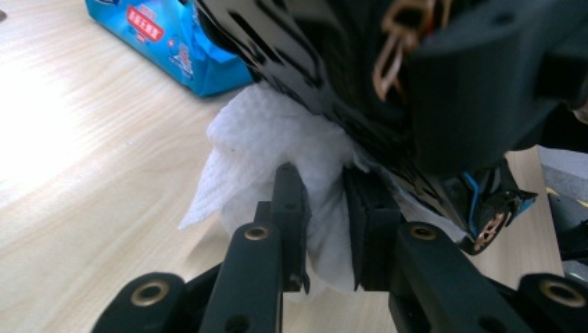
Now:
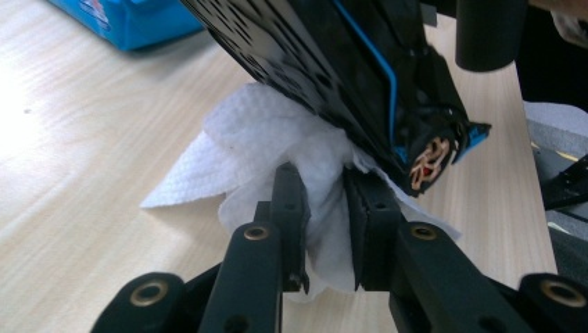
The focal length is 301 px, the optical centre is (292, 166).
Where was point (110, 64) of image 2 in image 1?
[187, 106]
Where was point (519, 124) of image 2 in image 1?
[535, 176]
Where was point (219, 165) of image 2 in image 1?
moved
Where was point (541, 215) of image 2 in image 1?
[557, 259]
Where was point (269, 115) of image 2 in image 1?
moved
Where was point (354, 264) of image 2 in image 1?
on the gripper
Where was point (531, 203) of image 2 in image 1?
[547, 247]
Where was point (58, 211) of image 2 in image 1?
[158, 226]
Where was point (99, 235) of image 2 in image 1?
[189, 247]
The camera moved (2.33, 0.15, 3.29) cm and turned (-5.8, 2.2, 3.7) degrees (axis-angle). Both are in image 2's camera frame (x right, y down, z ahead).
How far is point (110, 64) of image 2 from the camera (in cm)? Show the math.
Same point in image 1: (187, 106)
Lens distortion: small
Corrected for the turn = (187, 106) rotated by (5.8, -2.2, -3.7) degrees = (166, 80)
Parallax in x = 166 - 110 = 56 px
Pixels from centre = 166 - 292 = -126 px
Depth = (focal length * move right - pixels from centre * move ahead) / parallax = (301 * 2.33 - (-126) * 3.29) / 56 = (701.33 - (-414.54)) / 56 = 1115.87 / 56 = 19.9 cm
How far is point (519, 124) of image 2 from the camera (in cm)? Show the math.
Same point in image 1: (535, 176)
Lens distortion: small
Corrected for the turn = (535, 176) rotated by (5.8, -2.2, -3.7) degrees = (517, 131)
Parallax in y = 131 - 124 = 7 px, too small to triangulate
Depth: about 21.5 cm
